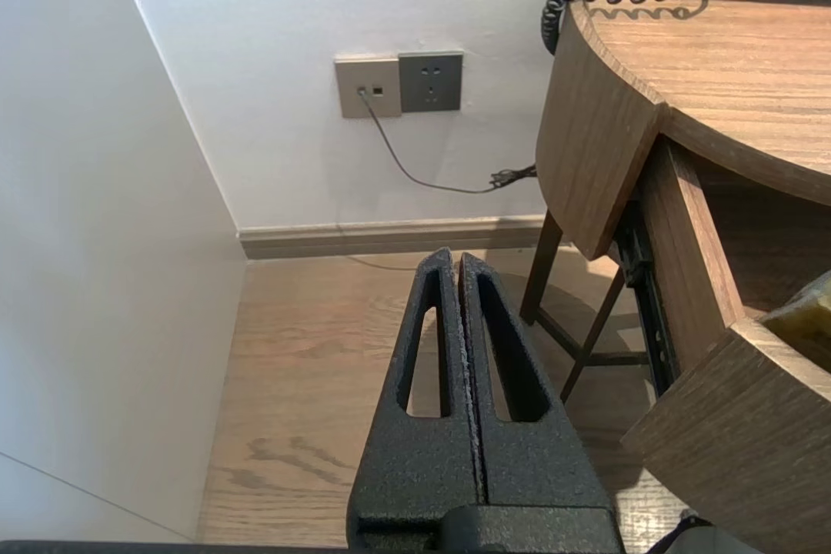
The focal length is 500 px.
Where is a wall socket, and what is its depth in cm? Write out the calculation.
Position in the image: (429, 68)
Edges: (399, 82), (461, 80)
Size in pixels = √((461 − 399)² + (82 − 80)²) = 62 px
Real size ≈ 8.2 cm
Distance from the camera = focal length × real size ÷ size in pixels = 500 × 8.2 ÷ 62 = 66.1 cm
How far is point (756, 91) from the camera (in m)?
0.298
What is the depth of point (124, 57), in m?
0.537
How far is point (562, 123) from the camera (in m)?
0.388
